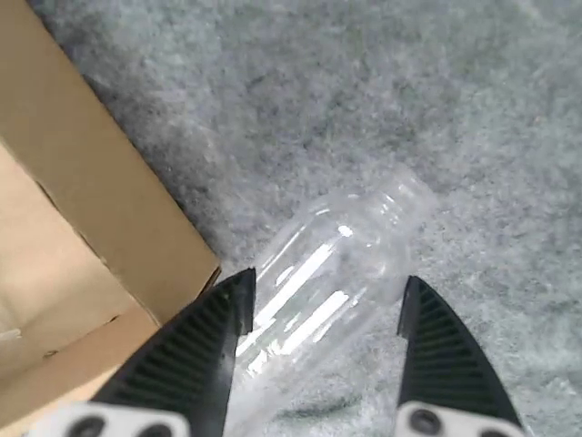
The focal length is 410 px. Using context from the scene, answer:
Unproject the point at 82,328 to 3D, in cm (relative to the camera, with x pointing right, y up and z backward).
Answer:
(-9.6, -4.8, -18.3)

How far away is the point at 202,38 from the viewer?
0.499 feet

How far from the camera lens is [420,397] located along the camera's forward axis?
84mm

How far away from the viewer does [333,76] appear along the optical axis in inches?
5.94

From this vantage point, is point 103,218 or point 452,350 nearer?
point 452,350

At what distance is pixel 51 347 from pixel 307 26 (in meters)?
0.178

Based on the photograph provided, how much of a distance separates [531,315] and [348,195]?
0.089m

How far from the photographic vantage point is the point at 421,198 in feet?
0.524

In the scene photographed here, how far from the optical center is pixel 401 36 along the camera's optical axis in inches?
5.69

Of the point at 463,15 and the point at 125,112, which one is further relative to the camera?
the point at 125,112

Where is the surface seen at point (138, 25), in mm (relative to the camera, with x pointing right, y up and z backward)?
(-60, 72, -153)

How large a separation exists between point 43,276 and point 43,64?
0.295 feet

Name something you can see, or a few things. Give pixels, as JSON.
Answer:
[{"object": "clear bottle", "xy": [339, 264]}]

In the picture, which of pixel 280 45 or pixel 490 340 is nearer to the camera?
pixel 280 45

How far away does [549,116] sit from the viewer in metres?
0.147

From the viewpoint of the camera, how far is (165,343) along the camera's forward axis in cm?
9.7

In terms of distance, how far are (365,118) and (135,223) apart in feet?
0.298

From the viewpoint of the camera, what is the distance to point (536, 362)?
0.173 m
